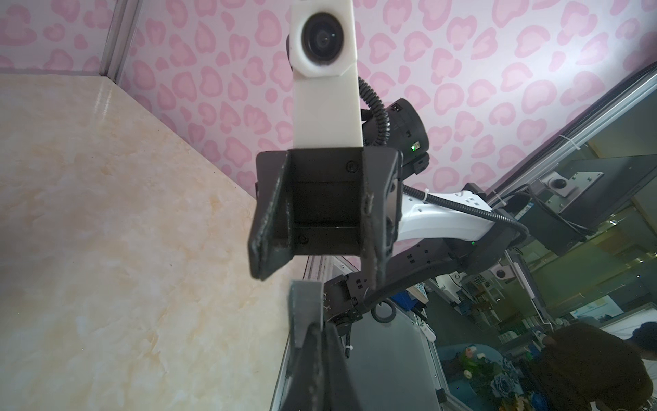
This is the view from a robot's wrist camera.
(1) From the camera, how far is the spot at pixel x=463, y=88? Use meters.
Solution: About 0.561 m.
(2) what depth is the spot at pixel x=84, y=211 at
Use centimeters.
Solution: About 37.0 cm.
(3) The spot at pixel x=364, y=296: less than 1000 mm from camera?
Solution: Yes.
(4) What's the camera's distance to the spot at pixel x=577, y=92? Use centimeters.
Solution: About 53.7 cm.
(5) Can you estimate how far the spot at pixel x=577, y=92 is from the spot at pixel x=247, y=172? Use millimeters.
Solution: About 871 mm.
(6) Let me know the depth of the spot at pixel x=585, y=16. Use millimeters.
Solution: About 477 mm.
